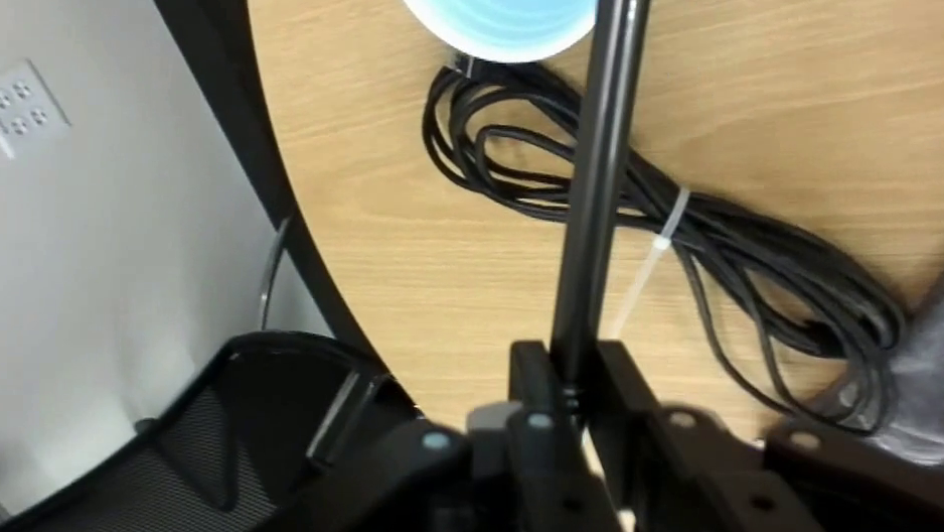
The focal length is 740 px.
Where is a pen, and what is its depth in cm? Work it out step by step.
Position in the image: (602, 146)
Opposite edges: (571, 182), (620, 189)
Span in the image = sqrt((620 - 571)^2 + (189 - 182)^2) = 49 px
True span ≈ 1.0 cm
Depth = focal length * true span / span in the image = 740 * 1.0 / 49 = 15.1 cm
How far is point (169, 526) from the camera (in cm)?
105.8
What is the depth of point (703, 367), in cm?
46.6
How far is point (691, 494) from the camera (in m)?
0.11
